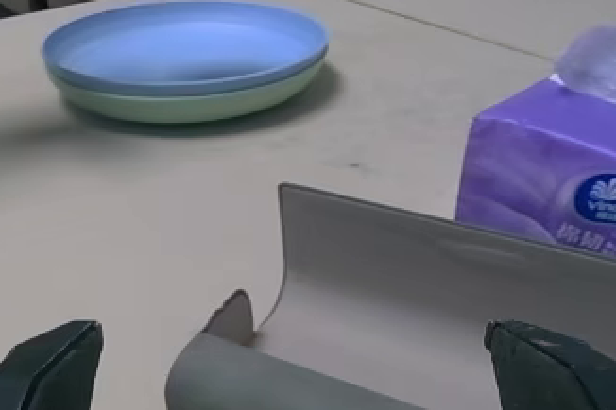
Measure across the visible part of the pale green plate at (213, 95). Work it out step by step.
True span ≈ 14.4 cm
Opposite edges: (71, 102), (302, 91)
Span in pixels = √((302 - 71)² + (102 - 91)²) = 231 px
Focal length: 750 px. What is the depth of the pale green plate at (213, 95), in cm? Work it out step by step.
Distance from the camera = focal length · true span / span in pixels = 750 · 14.4 / 231 = 46.8 cm
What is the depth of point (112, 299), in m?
0.308
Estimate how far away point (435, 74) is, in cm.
52.3
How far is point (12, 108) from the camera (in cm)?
49.2
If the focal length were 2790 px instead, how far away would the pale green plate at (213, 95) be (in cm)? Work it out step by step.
Distance from the camera = focal length · true span / span in pixels = 2790 · 14.4 / 231 = 173.9 cm
